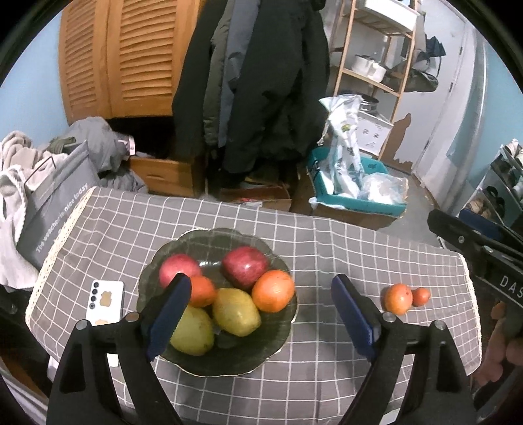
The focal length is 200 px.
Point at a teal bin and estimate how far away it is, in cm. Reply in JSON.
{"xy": [371, 165], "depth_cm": 74.3}
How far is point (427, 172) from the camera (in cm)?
139.3
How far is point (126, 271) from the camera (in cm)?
30.8
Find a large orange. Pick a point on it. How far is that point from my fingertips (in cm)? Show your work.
Where the fingertips would meet: at (260, 272), depth ≈ 13.1 cm
Large orange: at (273, 291), depth ≈ 25.1 cm
Forward = object depth - fingertip depth = 25.1 - 13.1 = 12.0 cm
Right of the fingertips ≈ 1.7 cm
Down from the fingertips ≈ 5.8 cm
Distance = sqrt(forward^2 + right^2 + down^2) = sqrt(12.0^2 + 1.7^2 + 5.8^2) = 13.4 cm
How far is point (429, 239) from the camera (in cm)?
103.3
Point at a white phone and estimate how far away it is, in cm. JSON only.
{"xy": [106, 297], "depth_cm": 25.4}
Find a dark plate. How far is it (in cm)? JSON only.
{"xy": [208, 247], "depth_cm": 34.3}
